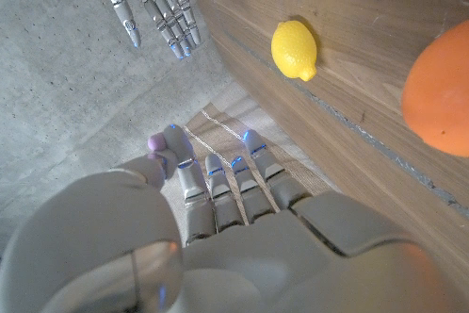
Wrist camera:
1. how wide the lemon is? Answer in millimetres.
59 millimeters.
